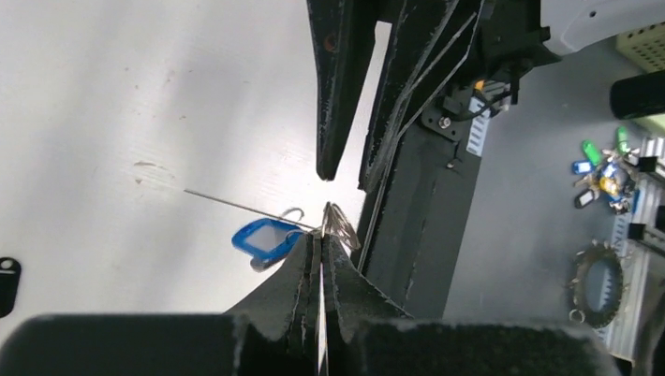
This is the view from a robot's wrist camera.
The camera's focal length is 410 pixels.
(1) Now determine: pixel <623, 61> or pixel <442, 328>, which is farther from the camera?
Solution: pixel <623, 61>
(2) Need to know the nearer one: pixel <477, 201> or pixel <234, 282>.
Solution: pixel <234, 282>
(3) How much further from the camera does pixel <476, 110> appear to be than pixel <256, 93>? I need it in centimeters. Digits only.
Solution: 10.5
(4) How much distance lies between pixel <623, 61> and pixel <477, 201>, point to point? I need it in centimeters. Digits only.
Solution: 43.3
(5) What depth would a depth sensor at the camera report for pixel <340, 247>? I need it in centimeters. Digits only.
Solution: 12.6
